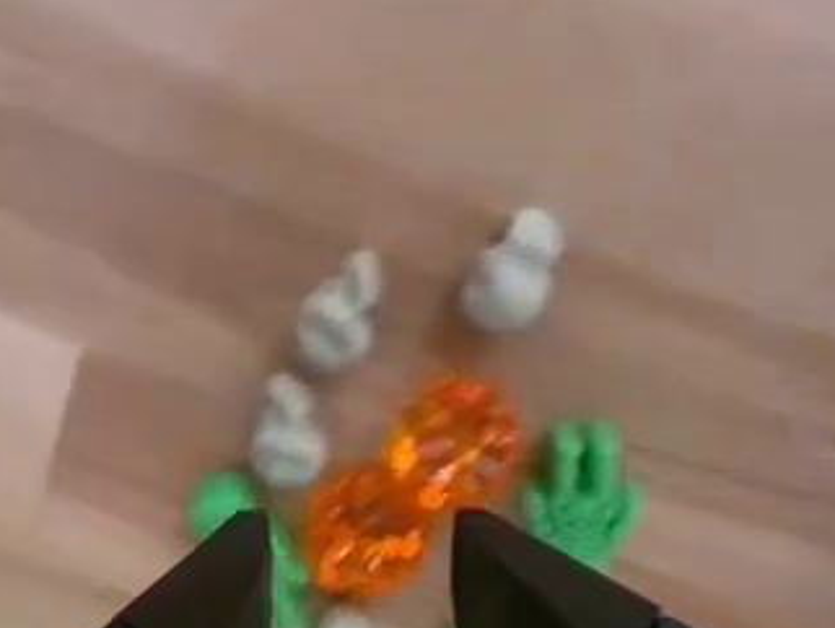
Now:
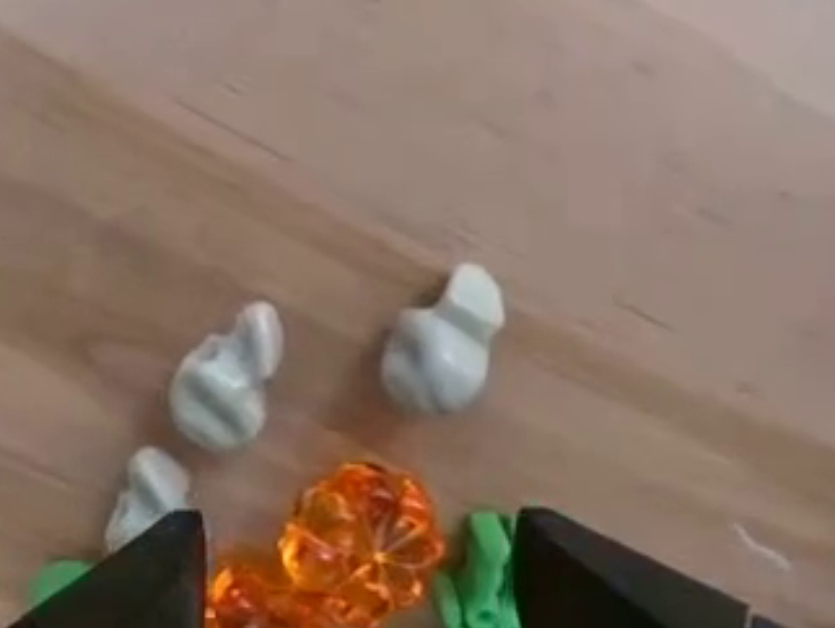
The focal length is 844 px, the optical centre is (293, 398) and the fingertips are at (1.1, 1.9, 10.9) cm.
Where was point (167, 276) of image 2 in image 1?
[291, 234]
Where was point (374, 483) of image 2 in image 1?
[462, 398]
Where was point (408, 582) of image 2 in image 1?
[499, 483]
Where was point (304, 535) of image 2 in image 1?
[408, 440]
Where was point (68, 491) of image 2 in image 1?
[221, 413]
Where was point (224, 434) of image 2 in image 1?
[338, 359]
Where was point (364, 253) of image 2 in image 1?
[447, 202]
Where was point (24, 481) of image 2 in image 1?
[188, 406]
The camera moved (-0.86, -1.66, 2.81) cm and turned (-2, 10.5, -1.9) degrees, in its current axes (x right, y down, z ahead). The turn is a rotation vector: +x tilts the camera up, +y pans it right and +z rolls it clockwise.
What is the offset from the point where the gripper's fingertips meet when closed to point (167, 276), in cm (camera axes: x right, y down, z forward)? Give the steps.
Same point in image 1: (291, 234)
Lens distortion: small
Without the rotation = (291, 234) rotated by (2, -10.5, 1.9) degrees = (140, 197)
Shift in y = 197 - 276 = -79 px
Pixels from centre = 197 - 398 = -201 px
Depth = (focal length · move down - pixels from centre · move ahead) / shift = (844 · (-1.66) - (-201) · 2.81) / (-79) = (-1401.04 - (-564.81)) / (-79) = -836.23 / (-79) = 10.6 cm
Right of the camera = (x - centre x) · depth / focal length = (167 - 293) · 10.6 / 844 = -1.6 cm
Down from the camera = (y - centre y) · depth / focal length = (276 - 398) · 10.6 / 844 = -1.5 cm
Offset = (right, down, depth) - fingertips = (-1.6, -1.5, 10.6) - (1.1, 1.9, 10.9) = (-2.7, -3.4, -0.3) cm
Would the fingertips close on that exact spot? no
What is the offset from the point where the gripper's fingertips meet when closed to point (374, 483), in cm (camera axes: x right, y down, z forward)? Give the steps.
Same point in image 1: (462, 398)
Lens distortion: small
Without the rotation = (462, 398) rotated by (2, -10.5, 1.9) degrees = (306, 372)
Shift in y = 372 - 483 = -111 px
Pixels from centre = 372 - 398 = -26 px
Depth = (focal length · move down - pixels from centre · move ahead) / shift = (844 · (-1.66) - (-26) · 2.81) / (-111) = (-1401.04 - (-73.06)) / (-111) = -1327.98 / (-111) = 12.0 cm
Right of the camera = (x - centre x) · depth / focal length = (374 - 293) · 12.0 / 844 = 1.2 cm
Down from the camera = (y - centre y) · depth / focal length = (483 - 398) · 12.0 / 844 = 1.2 cm
Offset = (right, down, depth) - fingertips = (1.2, 1.2, 12.0) - (1.1, 1.9, 10.9) = (0.1, -0.7, 1.1) cm
Would the fingertips close on that exact spot? maybe
